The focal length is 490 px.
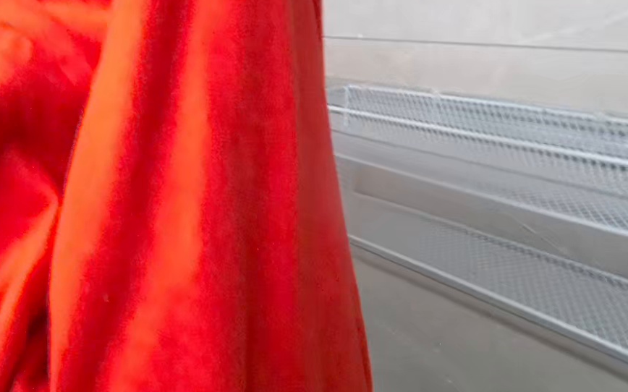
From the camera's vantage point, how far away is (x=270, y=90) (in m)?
0.10

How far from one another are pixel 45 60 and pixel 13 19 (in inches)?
0.57

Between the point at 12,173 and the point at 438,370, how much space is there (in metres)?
0.58

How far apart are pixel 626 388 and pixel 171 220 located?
1.690 ft

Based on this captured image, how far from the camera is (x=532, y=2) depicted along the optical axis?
1.566ft

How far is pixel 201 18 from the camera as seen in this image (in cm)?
9.9

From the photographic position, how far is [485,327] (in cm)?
55.7

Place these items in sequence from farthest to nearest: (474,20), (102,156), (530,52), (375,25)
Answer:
(375,25)
(474,20)
(530,52)
(102,156)

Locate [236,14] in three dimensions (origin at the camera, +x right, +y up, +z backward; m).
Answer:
(-0.017, 0.035, -0.099)

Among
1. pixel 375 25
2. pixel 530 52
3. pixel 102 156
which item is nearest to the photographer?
pixel 102 156

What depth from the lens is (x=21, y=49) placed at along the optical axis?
11.2 centimetres

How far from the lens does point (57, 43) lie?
0.12 m

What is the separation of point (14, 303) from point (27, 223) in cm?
2.0

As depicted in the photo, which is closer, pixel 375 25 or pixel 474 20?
pixel 474 20

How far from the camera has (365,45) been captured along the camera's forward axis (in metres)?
0.61

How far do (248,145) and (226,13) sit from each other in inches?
1.01

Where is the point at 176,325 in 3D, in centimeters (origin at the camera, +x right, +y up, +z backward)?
(-2.8, -2.4, -9.4)

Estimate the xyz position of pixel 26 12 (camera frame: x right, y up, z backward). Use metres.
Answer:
(-0.072, 0.043, -0.116)

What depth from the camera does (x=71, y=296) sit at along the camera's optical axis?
0.09m

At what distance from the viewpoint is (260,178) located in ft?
0.34

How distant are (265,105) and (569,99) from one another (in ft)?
1.45

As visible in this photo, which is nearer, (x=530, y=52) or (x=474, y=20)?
(x=530, y=52)
